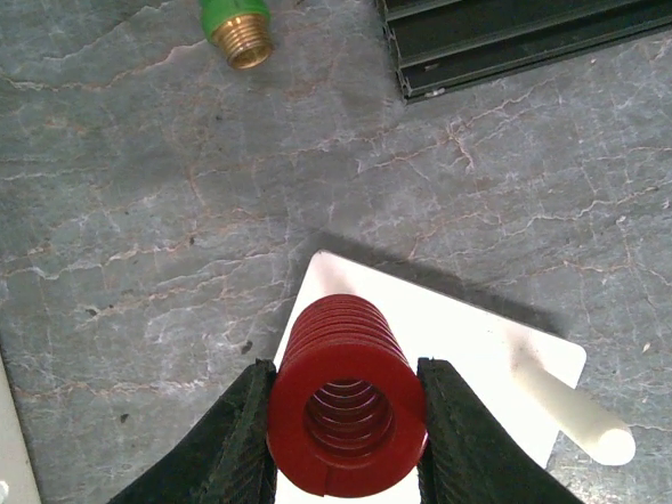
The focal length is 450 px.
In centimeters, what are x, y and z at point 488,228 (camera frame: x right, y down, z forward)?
(6.8, -1.0, 19.4)

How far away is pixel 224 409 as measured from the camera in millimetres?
75

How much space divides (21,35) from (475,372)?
24.6cm

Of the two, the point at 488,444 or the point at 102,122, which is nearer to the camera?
the point at 488,444

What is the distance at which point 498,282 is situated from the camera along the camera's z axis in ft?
0.639

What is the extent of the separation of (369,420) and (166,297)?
13.5cm

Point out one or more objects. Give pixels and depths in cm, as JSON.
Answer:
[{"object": "white peg", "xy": [575, 409], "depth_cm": 13.6}, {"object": "large red coil spring", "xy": [345, 398], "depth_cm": 10.3}, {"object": "white square plastic plate", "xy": [461, 335], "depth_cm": 18.1}]

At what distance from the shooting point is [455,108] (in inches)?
7.61

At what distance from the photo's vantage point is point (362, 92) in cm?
19.5

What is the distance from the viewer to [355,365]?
0.273ft

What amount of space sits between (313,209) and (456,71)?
8.4 cm

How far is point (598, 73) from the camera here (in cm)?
19.0

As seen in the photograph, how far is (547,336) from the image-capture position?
0.179 m

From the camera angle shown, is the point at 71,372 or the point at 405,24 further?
the point at 71,372

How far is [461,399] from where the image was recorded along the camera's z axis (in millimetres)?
75

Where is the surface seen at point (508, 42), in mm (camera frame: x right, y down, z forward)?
(71, -86, 178)

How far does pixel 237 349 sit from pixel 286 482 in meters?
0.059
